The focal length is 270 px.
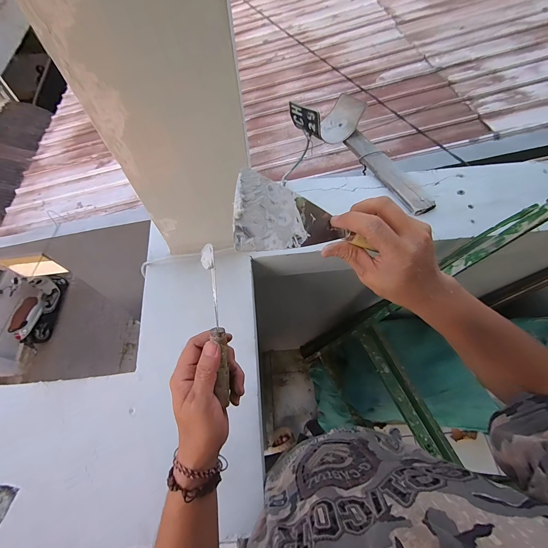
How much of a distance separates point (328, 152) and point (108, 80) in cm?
218.1

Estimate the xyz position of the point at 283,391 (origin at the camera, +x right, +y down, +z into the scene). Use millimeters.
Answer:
(43, 556, 1282)

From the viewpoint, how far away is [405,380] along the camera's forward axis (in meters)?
0.855

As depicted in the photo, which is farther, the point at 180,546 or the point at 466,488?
the point at 180,546

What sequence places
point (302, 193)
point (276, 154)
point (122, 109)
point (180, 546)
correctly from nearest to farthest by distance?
point (180, 546) < point (122, 109) < point (302, 193) < point (276, 154)

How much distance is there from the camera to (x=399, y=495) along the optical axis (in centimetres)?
23.8

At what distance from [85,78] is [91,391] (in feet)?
1.497

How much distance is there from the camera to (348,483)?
0.279 metres

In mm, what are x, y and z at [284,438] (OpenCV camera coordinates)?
(47, 706, 1170)

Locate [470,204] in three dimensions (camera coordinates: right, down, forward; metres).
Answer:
(0.468, -0.166, 0.647)

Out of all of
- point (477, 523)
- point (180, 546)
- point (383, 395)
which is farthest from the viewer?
point (383, 395)

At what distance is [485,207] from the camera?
64.5 centimetres

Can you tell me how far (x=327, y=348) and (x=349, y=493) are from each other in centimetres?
86.7

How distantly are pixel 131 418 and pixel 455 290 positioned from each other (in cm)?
49.8

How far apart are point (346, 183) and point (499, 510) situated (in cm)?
63.2

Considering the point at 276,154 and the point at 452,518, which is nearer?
the point at 452,518

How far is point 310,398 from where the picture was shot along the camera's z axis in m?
1.272

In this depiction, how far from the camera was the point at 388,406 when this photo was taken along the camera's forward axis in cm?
90.2

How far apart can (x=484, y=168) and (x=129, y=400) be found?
36.88 inches

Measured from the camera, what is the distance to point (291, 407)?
1.257 m

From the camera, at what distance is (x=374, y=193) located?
0.660 meters

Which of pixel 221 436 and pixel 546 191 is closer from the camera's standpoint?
pixel 221 436

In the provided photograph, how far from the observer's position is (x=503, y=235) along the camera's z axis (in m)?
0.472
